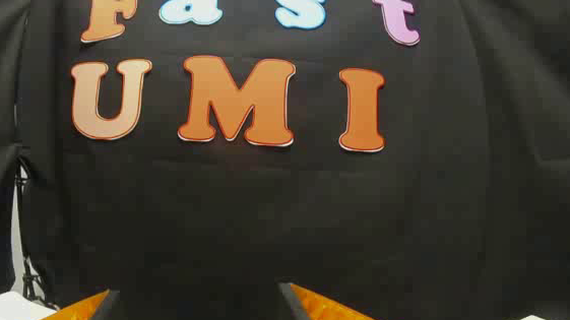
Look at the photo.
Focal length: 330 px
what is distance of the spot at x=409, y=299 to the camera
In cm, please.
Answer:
About 113.1 cm.
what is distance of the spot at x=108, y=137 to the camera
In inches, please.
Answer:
About 41.6 in.
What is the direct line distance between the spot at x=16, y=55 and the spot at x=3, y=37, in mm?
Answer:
Roughly 117 mm in a straight line.
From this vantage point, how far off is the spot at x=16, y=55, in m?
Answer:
It's 0.976 m away.
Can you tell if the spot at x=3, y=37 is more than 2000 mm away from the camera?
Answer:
No
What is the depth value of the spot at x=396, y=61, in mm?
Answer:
Approximately 1162 mm.
